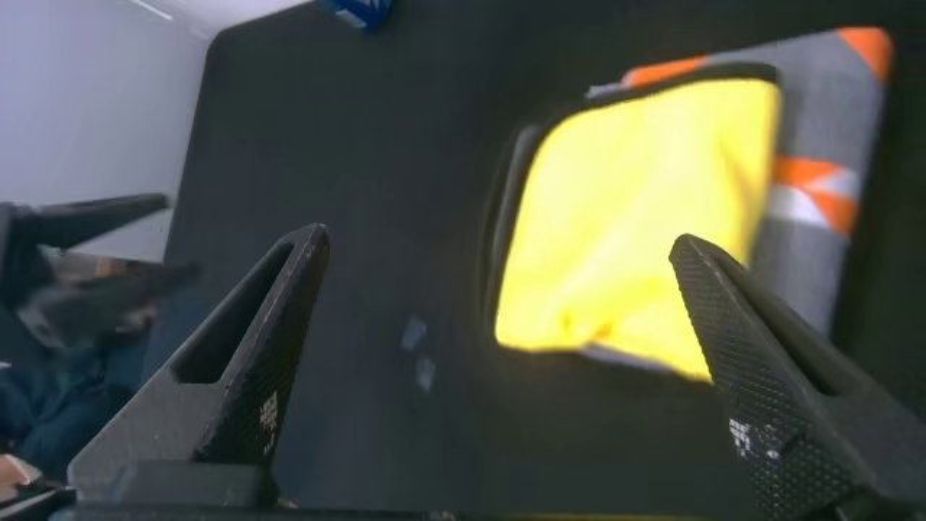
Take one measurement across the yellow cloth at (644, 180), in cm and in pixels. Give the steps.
True size ≈ 14.4 cm
Edge pixels: (612, 348), (663, 89)
Size in pixels = √((663 − 612)² + (348 − 89)²) = 264 px
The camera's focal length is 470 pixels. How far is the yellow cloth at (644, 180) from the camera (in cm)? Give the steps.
Distance from the camera = focal length × true size / size in pixels = 470 × 14.4 / 264 = 25.6 cm
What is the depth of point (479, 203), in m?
0.410
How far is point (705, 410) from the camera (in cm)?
28.4
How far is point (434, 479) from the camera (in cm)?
39.5
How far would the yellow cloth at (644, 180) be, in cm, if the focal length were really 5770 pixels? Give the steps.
Distance from the camera = focal length × true size / size in pixels = 5770 × 14.4 / 264 = 314.7 cm
